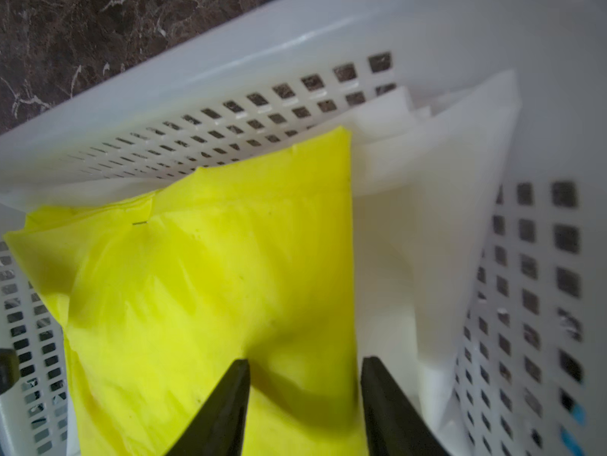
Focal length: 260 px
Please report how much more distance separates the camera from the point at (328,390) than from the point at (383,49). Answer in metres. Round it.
0.02 metres.
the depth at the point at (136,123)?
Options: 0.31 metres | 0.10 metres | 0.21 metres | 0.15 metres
0.10 metres
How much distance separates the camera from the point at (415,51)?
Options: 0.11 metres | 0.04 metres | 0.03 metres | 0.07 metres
0.07 metres
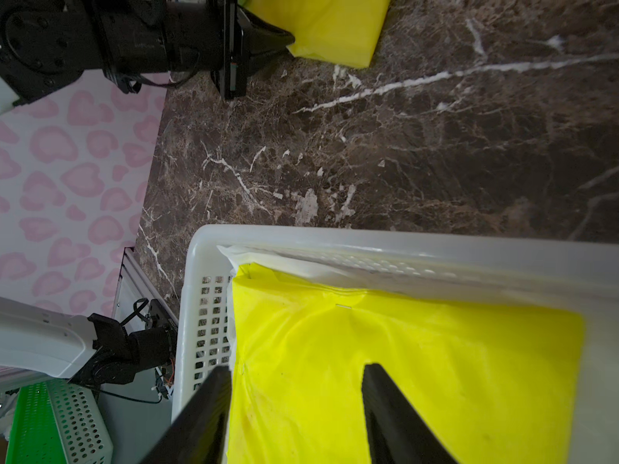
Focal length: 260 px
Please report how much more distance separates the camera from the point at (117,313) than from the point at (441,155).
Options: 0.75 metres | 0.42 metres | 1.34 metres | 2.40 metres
0.42 metres
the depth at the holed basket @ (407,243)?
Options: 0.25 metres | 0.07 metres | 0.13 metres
0.13 metres
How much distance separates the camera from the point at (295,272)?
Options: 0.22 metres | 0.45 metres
0.22 metres
